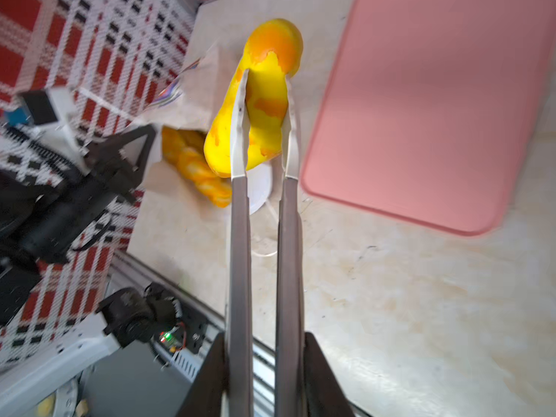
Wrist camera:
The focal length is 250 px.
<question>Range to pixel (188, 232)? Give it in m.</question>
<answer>Approximately 0.571 meters.</answer>
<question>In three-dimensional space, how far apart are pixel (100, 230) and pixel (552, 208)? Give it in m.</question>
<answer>That's roughly 0.874 meters.</answer>
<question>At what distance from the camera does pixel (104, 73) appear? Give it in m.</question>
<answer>The depth is 0.604 meters.</answer>
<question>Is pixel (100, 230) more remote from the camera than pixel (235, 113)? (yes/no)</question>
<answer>yes</answer>
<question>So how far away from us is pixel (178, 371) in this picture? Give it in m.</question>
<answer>0.506 meters or so.</answer>
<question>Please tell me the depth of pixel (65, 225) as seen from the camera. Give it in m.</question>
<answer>Its depth is about 0.281 meters.</answer>
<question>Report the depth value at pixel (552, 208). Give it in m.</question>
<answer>Approximately 0.301 meters.</answer>
